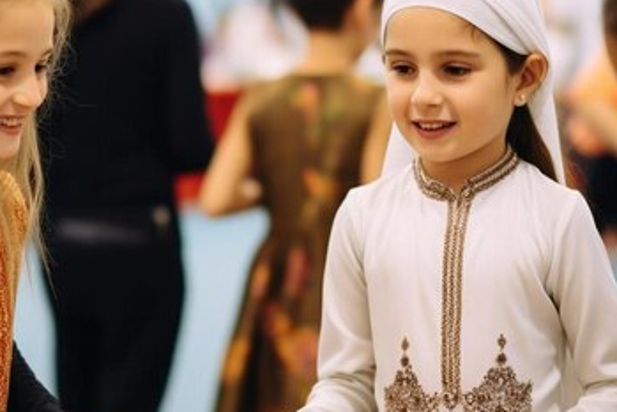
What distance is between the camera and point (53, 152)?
3847mm

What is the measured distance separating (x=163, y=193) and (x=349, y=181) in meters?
0.51

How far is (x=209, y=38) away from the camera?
14266 millimetres

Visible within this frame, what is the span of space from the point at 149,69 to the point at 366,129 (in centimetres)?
58

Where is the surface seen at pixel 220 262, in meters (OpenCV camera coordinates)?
(-0.58, 0.37, 9.65)

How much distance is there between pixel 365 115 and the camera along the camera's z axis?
12.4ft

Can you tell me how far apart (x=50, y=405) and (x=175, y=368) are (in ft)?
14.6

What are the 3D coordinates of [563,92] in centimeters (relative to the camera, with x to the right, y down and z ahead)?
(155, -69, 904)

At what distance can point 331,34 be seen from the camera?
12.6 feet

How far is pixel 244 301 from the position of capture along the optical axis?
13.0ft

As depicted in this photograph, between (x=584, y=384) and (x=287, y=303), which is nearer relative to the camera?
(x=584, y=384)

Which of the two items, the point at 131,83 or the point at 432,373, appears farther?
the point at 131,83

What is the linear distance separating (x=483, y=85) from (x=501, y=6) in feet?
0.36

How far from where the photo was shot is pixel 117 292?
387cm

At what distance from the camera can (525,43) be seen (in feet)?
6.74

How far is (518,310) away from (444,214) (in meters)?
0.18

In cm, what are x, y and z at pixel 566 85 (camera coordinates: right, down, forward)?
(162, -76, 934)

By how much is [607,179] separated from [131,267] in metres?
4.45

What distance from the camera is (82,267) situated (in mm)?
3872

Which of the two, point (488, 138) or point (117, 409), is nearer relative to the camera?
point (488, 138)

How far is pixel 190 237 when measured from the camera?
35.3 ft
